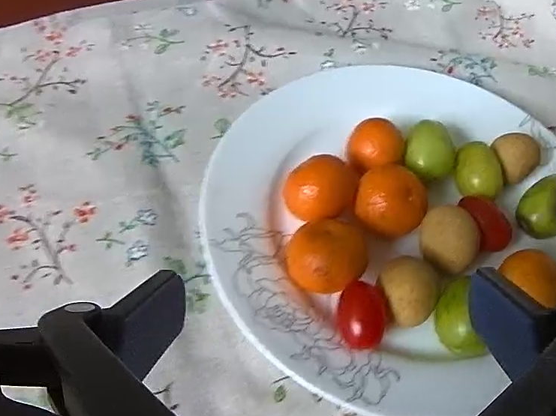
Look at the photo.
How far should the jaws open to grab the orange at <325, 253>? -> Close to 34 millimetres.
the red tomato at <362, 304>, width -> Just about 20 millimetres.
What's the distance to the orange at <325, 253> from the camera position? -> The camera is 222 millimetres from the orange at <325, 253>.
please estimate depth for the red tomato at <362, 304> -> About 211 millimetres.
